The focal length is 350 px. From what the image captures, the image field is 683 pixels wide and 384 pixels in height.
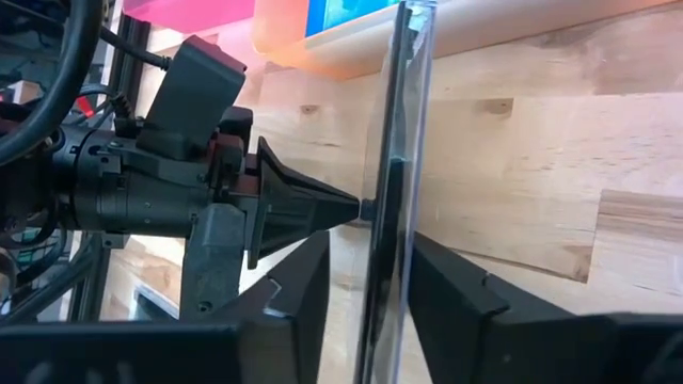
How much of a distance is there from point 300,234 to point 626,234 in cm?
16.5

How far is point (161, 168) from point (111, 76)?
47.9cm

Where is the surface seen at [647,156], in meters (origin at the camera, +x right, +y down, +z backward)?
(0.132, -0.014, -0.148)

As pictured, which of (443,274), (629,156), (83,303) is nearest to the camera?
(443,274)

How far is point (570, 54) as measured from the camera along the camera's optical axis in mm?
170

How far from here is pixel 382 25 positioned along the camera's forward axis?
0.178 meters

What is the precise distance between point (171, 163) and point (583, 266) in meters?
0.202

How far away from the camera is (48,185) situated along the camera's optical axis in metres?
0.157

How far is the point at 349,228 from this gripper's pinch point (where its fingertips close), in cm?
13.2

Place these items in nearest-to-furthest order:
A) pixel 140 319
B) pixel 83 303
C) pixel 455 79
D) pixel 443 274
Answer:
1. pixel 443 274
2. pixel 455 79
3. pixel 140 319
4. pixel 83 303

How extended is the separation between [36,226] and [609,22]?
0.928 ft

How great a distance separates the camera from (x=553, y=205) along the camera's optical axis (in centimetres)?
16.7

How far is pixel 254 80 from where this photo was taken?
0.332 m

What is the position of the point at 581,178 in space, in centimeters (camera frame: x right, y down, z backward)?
(11.3, -0.5, -16.1)

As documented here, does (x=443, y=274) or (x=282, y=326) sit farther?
(x=443, y=274)

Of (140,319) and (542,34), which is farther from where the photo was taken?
(140,319)

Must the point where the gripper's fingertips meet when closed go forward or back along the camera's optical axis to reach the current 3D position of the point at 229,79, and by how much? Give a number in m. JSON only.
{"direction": "forward", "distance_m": 0.054}

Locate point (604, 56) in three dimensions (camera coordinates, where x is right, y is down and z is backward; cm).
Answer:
(12.4, -6.2, -16.1)

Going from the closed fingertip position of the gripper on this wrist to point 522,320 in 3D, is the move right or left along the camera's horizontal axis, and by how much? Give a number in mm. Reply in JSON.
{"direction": "right", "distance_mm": 20}

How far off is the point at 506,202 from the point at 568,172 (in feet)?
0.102

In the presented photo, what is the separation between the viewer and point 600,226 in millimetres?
155

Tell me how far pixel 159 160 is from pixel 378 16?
13.1 cm

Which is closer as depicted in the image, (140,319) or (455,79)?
(455,79)

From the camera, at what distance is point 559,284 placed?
0.162 metres

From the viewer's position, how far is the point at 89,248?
1.636 ft

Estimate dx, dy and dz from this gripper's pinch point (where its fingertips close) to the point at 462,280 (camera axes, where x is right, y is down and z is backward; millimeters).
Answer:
(15, 1, 37)

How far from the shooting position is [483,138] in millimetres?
191
